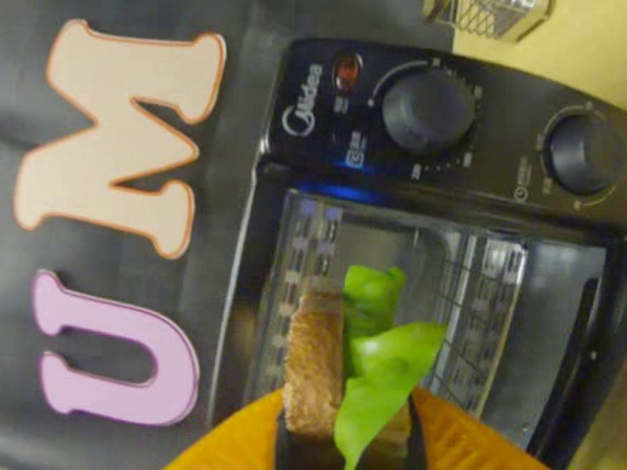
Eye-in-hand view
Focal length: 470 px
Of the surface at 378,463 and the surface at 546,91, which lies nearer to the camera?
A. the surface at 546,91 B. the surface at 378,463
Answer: B
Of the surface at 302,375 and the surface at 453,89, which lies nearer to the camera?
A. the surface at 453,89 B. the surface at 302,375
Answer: B
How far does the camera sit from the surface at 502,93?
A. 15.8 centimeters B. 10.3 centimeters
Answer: A
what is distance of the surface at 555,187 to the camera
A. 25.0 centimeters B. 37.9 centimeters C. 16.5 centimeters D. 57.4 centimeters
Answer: C
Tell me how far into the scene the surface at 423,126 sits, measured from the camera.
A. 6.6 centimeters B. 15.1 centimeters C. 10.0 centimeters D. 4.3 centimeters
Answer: B
